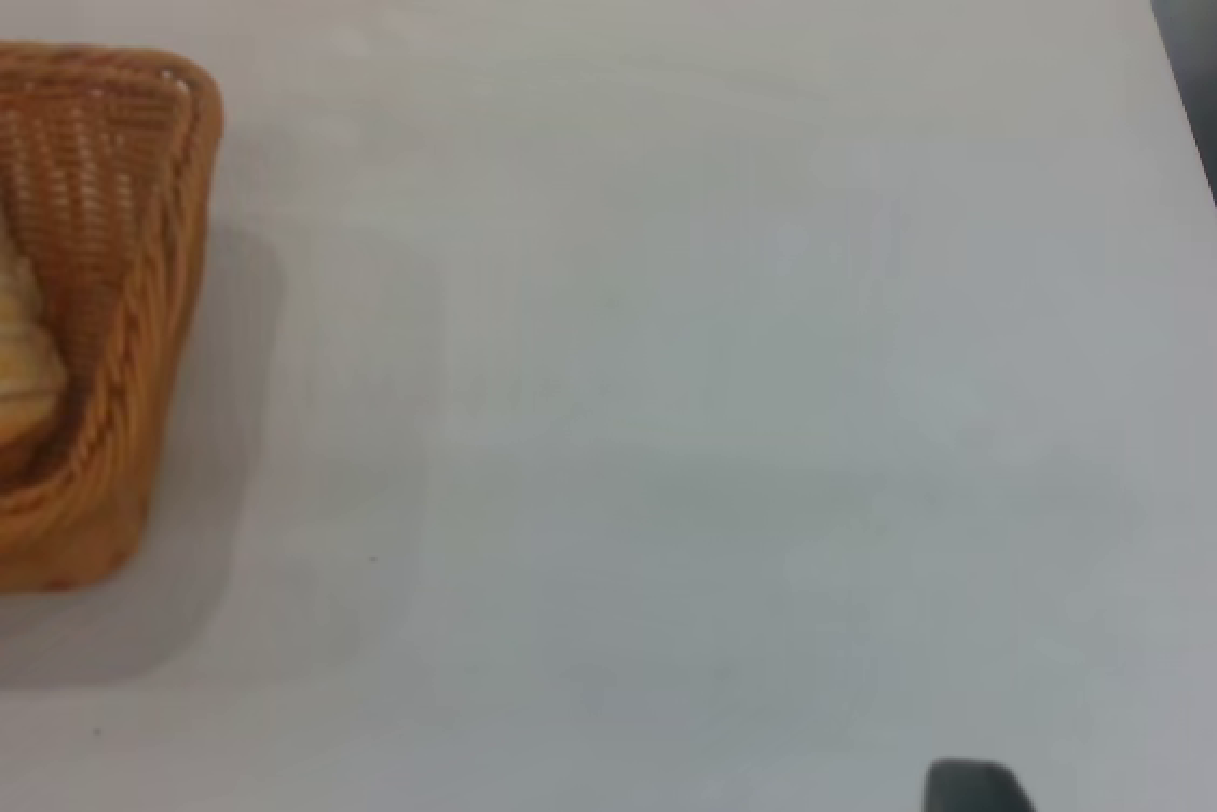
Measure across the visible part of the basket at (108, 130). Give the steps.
Physical size ≈ 18.0 cm
Edge pixels: (111, 50), (111, 573)
Apparent size = 573 − 50 = 523 px
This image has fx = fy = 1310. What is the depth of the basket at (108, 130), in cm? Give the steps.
Distance from the camera = focal length × physical size / apparent size = 1310 × 18.0 / 523 = 45.1 cm
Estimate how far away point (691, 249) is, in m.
0.55
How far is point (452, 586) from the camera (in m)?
0.46
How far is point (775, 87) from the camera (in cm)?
60.5
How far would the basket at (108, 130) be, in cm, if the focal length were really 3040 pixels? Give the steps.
Distance from the camera = focal length × physical size / apparent size = 3040 × 18.0 / 523 = 104.6 cm
